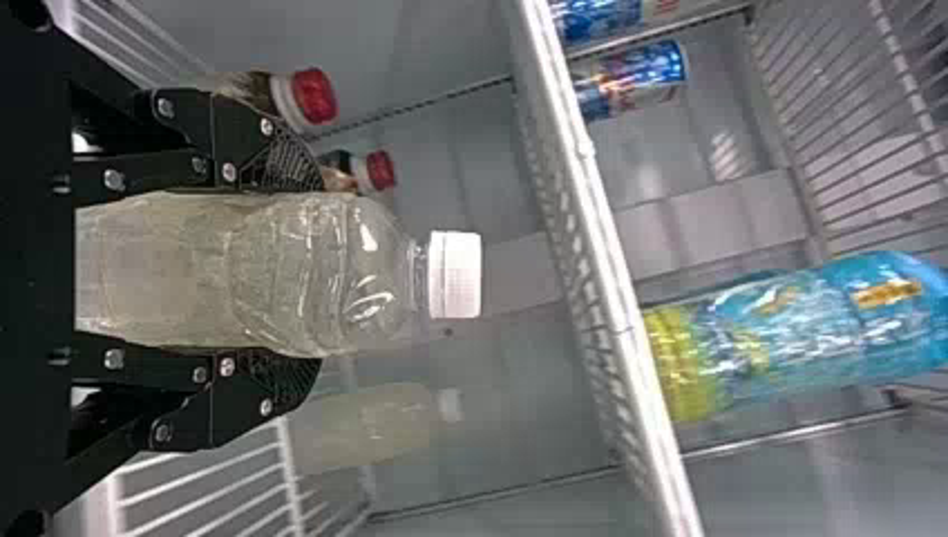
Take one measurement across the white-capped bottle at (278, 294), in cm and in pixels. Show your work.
Real size ≈ 4.7 cm
Edges: (278, 195), (278, 350)
Apparent size = 350 − 195 = 155 px
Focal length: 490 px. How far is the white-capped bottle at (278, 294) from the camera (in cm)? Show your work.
Distance = focal length × real size / apparent size = 490 × 4.7 / 155 = 14.9 cm
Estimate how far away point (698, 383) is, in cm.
25.0
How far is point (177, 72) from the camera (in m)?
0.425
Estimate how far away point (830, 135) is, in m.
0.522
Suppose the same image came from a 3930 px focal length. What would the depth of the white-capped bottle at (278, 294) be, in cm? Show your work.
Distance = focal length × real size / apparent size = 3930 × 4.7 / 155 = 119.2 cm
